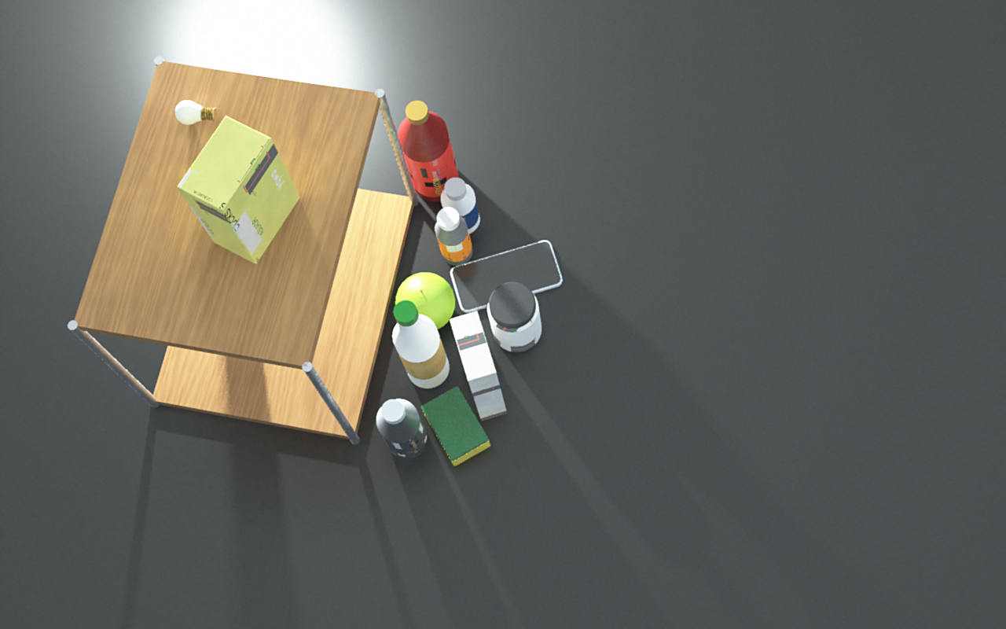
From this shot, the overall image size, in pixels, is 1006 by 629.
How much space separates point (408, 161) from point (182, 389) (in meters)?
0.454

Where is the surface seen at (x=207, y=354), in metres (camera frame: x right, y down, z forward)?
(-0.422, 0.058, 2.046)

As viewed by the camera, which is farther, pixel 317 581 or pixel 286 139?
pixel 317 581

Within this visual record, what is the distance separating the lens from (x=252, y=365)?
2035mm

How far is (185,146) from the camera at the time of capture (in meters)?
1.811

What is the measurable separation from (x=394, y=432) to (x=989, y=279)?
85.9 centimetres

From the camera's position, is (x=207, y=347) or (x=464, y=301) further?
(x=464, y=301)

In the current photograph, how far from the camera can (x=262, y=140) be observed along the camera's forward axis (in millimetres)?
1625

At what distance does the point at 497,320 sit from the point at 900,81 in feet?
2.371

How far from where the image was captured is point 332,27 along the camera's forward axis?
2.239m

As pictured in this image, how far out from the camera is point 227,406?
79.40 inches

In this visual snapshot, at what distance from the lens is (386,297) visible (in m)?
2.055

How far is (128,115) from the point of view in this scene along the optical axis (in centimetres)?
221.3

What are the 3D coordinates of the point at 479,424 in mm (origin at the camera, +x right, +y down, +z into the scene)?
(-33, 150, 1961)

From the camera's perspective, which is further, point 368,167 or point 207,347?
point 368,167

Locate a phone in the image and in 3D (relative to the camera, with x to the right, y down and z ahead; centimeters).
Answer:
[503,269], at (0.1, -6.5, 206.6)

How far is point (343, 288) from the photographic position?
2.065 metres

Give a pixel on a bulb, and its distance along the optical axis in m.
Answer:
(194, 112), 1.798 m

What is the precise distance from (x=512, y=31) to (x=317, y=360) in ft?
1.968
